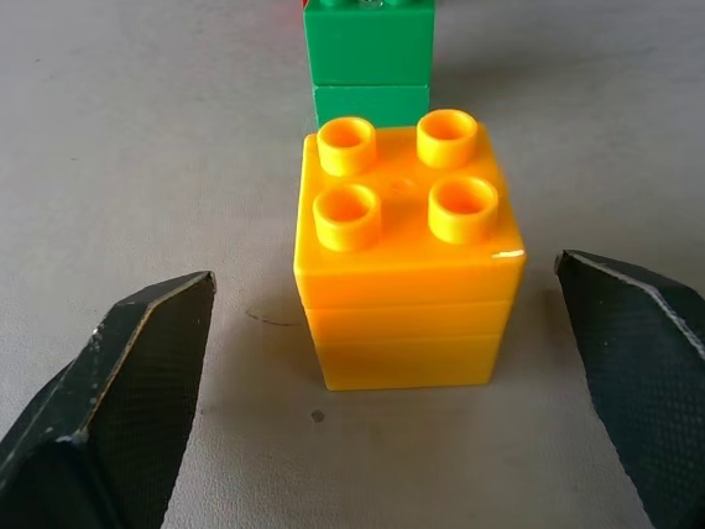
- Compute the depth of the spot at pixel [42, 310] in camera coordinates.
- 109 mm
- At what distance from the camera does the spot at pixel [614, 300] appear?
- 79 mm
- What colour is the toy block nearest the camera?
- Yellow-orange
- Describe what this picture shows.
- A yellow-orange toy block with four round studs stands on a grey surface between two dark gripper jaws, with a green block behind it.
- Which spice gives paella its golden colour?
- Saffron
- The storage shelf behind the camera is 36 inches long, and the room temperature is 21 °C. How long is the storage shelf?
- The storage shelf is 36 inches long.
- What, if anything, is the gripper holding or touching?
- The gripper is open and isn't holding or touching anything.
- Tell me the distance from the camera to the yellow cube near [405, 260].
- 71 mm
